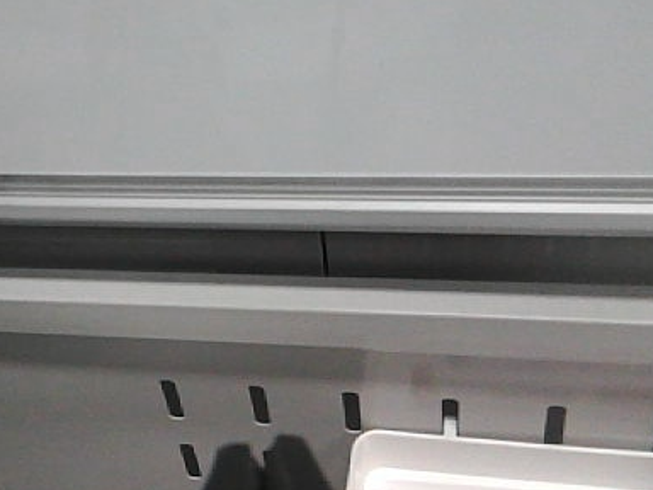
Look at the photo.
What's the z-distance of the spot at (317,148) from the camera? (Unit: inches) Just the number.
10.8
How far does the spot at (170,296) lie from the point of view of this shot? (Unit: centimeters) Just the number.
31.5
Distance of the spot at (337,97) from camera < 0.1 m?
No
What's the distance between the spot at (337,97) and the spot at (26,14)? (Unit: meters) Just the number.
0.100
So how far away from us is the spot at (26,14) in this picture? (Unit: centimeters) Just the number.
25.8
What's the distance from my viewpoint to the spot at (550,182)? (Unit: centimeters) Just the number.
27.0
